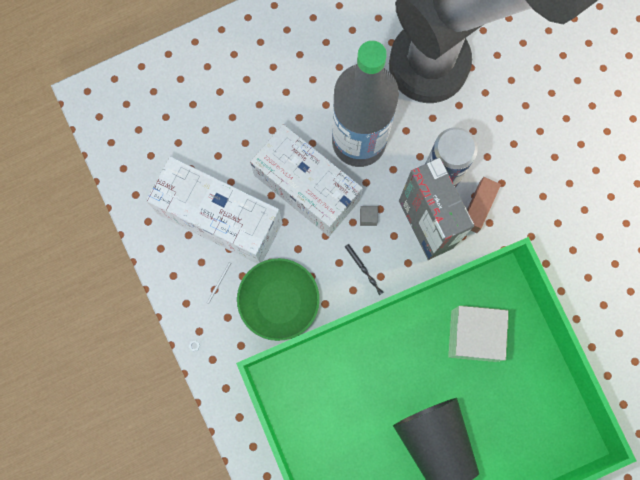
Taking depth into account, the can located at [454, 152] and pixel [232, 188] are 279 millimeters apart.
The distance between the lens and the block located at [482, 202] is 1106 millimeters.
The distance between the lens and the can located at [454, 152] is 1012 millimeters.
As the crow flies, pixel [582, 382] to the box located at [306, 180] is 437 millimeters.
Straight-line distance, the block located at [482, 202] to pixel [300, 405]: 360 millimeters.
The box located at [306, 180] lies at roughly 1069 millimeters from the camera.
